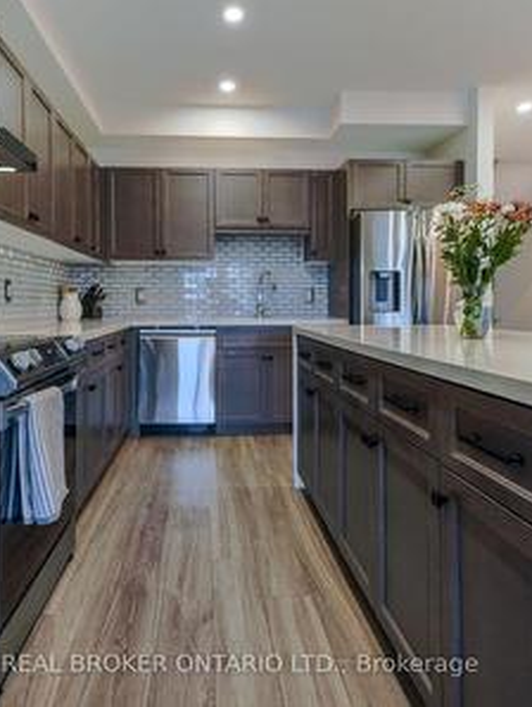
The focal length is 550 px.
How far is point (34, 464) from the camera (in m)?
1.539
